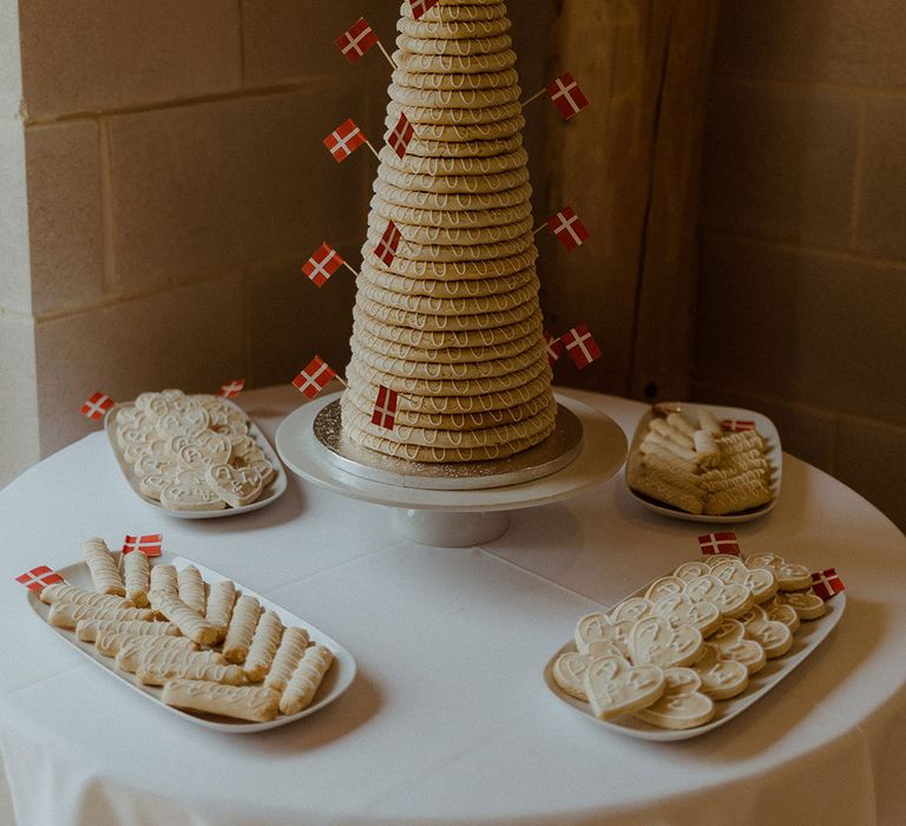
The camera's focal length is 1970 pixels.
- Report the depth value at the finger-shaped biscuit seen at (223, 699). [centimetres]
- 151.0 cm
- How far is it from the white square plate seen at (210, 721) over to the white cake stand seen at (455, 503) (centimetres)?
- 30.3 cm
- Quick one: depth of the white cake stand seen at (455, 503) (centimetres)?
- 168.3 cm
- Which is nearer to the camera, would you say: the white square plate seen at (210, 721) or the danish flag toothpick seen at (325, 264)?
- The white square plate
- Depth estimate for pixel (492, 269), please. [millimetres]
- 1728 mm
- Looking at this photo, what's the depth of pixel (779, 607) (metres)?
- 1.663 m
